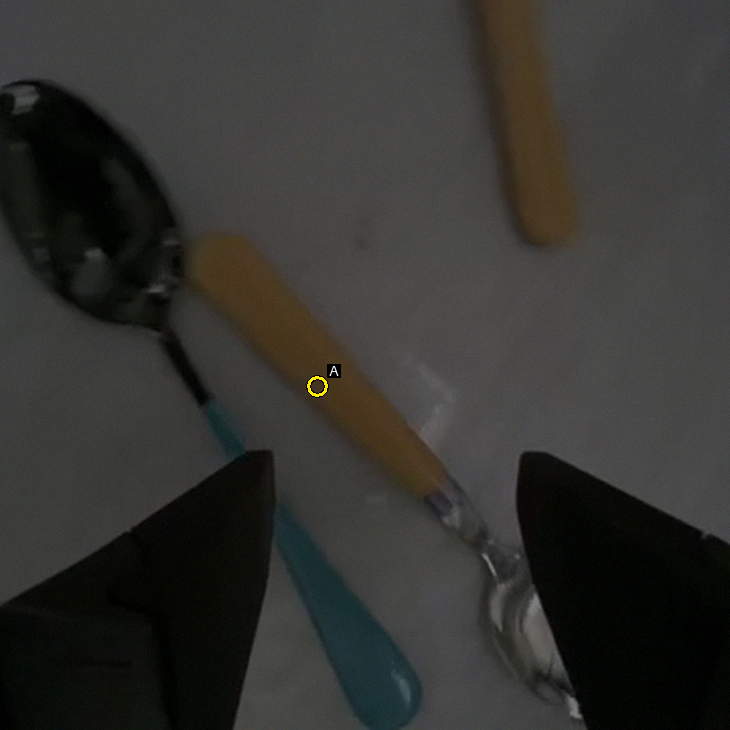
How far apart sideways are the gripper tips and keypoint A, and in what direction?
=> left: 0.6 inches
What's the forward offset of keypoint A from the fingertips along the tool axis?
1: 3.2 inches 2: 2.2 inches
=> 1
